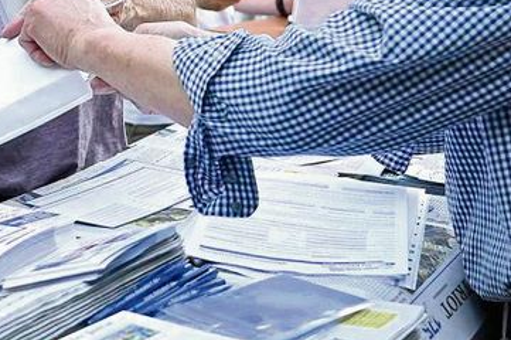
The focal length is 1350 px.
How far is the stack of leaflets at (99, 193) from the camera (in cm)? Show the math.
Endpoints: (47, 211), (181, 172)
Real size: about 21.3 cm
Size in the image = sqrt((181 - 47)^2 + (211 - 172)^2) = 140 px
Depth = focal length * real size / size in the image = 1350 * 21.3 / 140 = 205.4 cm
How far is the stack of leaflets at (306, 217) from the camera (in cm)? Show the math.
Endpoints: (195, 217), (422, 228)
Real size: about 33.3 cm
Size in the image = sqrt((422 - 195)^2 + (228 - 217)^2) = 227 px
Depth = focal length * real size / size in the image = 1350 * 33.3 / 227 = 198.0 cm
